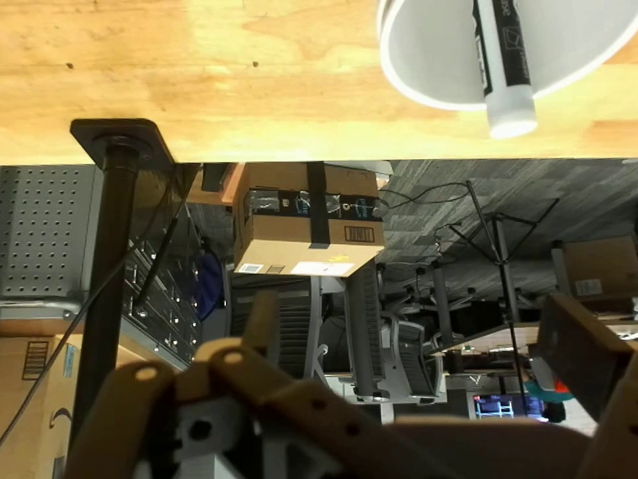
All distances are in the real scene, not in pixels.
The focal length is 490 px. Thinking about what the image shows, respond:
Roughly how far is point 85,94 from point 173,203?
1.494 m

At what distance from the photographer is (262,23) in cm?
33.7

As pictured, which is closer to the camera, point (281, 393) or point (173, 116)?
point (281, 393)

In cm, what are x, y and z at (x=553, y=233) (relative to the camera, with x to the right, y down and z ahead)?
(159.7, -4.3, 331.6)

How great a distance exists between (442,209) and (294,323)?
124.5cm

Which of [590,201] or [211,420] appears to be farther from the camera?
[590,201]

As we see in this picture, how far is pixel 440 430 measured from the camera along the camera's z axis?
0.093 m

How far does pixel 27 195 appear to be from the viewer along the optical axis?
42.27 inches

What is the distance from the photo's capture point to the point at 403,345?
3711 mm

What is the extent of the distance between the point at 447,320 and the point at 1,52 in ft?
12.339

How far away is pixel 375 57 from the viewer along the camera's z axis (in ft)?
1.219

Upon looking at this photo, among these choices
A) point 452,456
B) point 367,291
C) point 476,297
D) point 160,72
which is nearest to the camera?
point 452,456

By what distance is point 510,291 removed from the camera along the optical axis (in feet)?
9.446

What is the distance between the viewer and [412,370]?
364.7 cm

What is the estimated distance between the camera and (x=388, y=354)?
356.7 cm

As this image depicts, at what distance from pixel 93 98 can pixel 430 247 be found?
10.674 ft

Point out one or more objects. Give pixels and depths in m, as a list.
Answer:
- cup (569, 39): 0.197 m

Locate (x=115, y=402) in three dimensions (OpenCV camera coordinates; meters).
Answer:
(-0.040, 0.032, 0.097)
